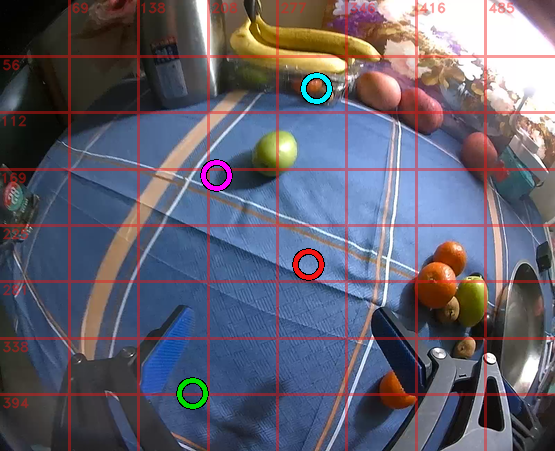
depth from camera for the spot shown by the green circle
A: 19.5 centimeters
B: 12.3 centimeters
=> B
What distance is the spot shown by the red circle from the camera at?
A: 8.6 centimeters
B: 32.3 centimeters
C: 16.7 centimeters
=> C
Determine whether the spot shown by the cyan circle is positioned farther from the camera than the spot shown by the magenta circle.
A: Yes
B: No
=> A
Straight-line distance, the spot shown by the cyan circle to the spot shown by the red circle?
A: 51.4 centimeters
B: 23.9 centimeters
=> B
